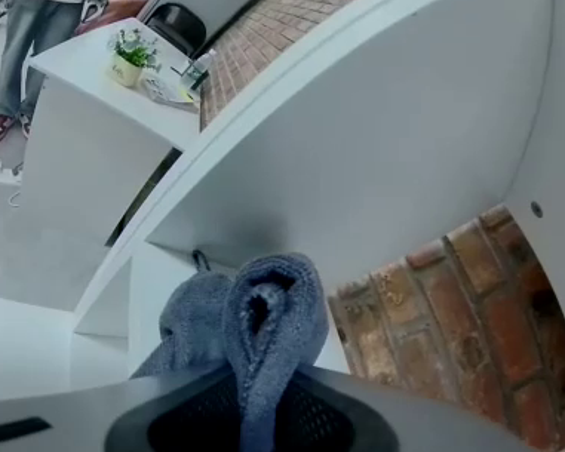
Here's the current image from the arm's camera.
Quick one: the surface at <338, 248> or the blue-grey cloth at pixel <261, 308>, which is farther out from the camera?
The surface at <338, 248>.
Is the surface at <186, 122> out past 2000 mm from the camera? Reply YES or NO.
NO.
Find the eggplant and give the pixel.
Not found.
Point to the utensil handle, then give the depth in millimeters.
Not in the image.
